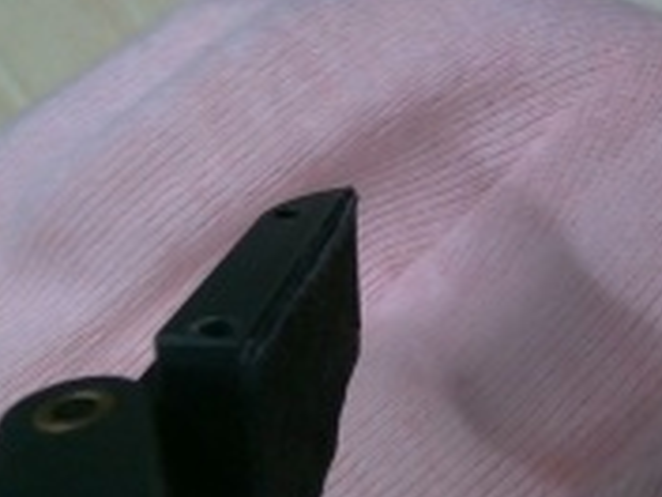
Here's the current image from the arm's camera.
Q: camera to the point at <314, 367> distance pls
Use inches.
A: 3.3 inches
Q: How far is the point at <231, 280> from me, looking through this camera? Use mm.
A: 80 millimetres
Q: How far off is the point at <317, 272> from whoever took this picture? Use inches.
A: 3.3 inches
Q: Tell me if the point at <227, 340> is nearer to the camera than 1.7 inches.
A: No
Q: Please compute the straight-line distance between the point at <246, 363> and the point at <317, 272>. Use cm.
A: 1.6 centimetres
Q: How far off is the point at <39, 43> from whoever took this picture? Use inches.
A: 8.9 inches
